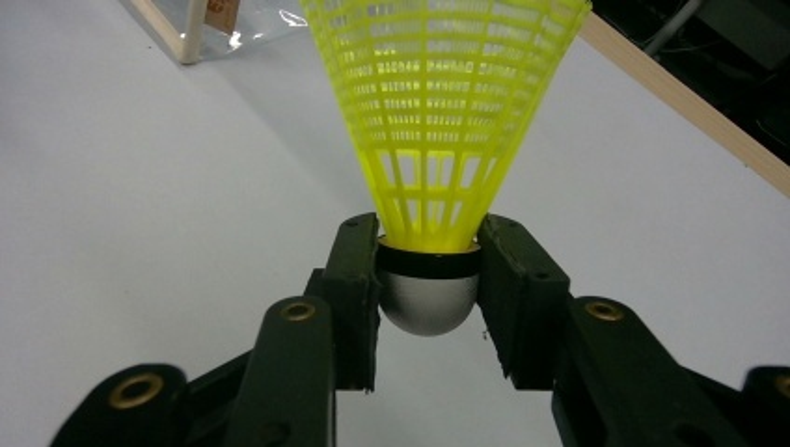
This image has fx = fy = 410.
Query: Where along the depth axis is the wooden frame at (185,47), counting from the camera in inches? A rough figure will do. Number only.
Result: 10
